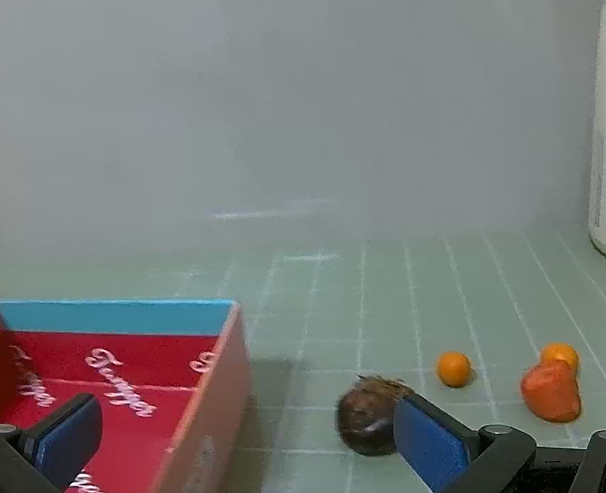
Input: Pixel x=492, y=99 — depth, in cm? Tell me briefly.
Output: Along the camera's viewing axis, pixel x=492, y=99 is 45.1 cm out.
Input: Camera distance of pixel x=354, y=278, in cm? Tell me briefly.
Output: In this image, the depth of pixel x=354, y=278 is roughly 40.5 cm.
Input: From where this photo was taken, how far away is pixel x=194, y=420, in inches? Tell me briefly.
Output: The estimated depth of pixel x=194, y=420 from the camera is 7.1 in.
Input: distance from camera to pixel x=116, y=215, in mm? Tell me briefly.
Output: In camera coordinates, pixel x=116, y=215 has a depth of 551 mm.
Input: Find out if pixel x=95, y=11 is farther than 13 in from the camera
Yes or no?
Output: yes
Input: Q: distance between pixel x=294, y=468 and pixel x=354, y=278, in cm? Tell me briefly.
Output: The actual distance between pixel x=294, y=468 and pixel x=354, y=278 is close to 20.1 cm.
